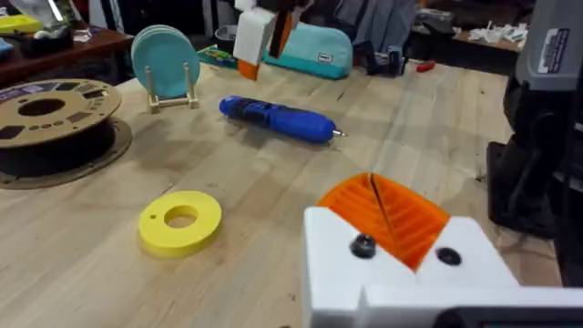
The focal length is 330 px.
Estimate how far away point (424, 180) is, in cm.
46.7
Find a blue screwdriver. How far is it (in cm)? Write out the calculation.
Pixel: (304, 124)
Edges: (221, 102), (346, 136)
Size in pixels = √((346 - 221)² + (136 - 102)²) = 130 px
Actual size ≈ 22.2 cm
Depth = focal length × actual size / size in pixels = 330 × 22.2 / 130 = 56.4 cm
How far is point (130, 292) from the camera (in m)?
0.311
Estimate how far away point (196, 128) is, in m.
0.558
